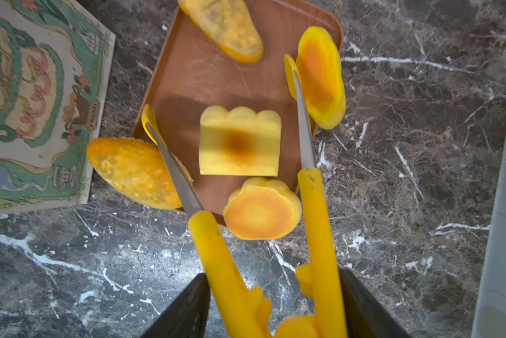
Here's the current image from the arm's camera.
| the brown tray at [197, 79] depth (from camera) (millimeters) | 260 |
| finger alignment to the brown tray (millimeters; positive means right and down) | -106, -75 |
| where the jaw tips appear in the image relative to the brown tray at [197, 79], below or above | below |
